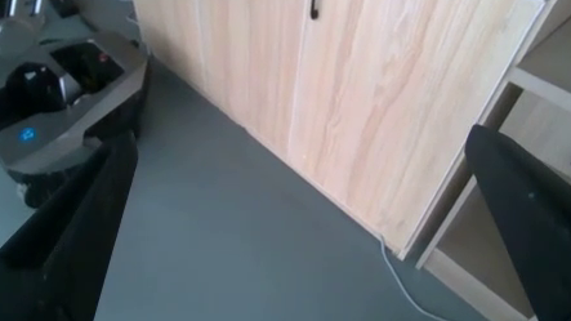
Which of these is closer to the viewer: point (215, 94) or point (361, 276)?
Closer: point (361, 276)
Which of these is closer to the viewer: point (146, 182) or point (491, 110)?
Closer: point (491, 110)
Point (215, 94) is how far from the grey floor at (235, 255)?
About 495 mm.
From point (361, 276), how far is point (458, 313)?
Roughly 235 mm in a straight line.
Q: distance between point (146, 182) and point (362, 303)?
Straight line: 655 mm.
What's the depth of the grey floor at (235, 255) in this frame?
1058 mm or so.
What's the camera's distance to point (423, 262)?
Estimated at 1060 mm.
